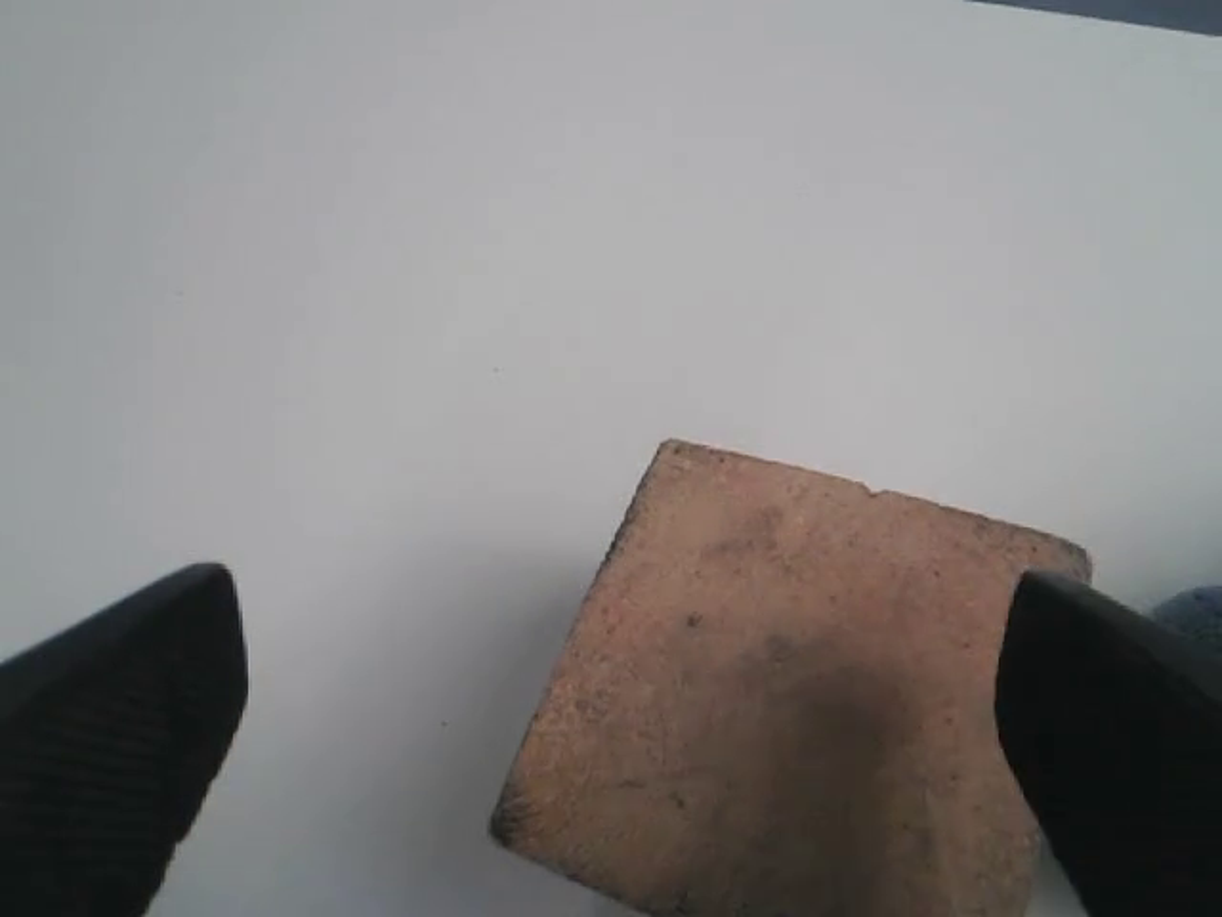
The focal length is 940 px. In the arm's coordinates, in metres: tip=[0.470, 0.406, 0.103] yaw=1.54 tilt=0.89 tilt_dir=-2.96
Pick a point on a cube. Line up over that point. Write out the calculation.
Cube: pixel (781, 707)
Spot straight below the gripper: (658, 726)
Error right in the picture ~ 0.019 m
Error up in the picture ~ 0.003 m
Picture right, in the arm's axes = (cos(yaw), sin(yaw)) = (cos(1.54), sin(1.54)) = (0.031, 1.000)
Picture up, in the arm's axes = (-sin(yaw), cos(yaw)) = (-1.000, 0.031)
Move = error right * picture right + error up * picture up = 0.019 * (0.031, 1.000) + 0.003 * (-1.000, 0.031) = (-0.002, 0.019) m
Target = tip + move = (0.470, 0.406) + (-0.002, 0.019) = (0.468, 0.425) m
Length of the move = sqrt((-0.002)**2 + 0.019**2) = 0.019 m
Lined up before the move (within 0.02 m)? 0.019 < 0.02, so yes
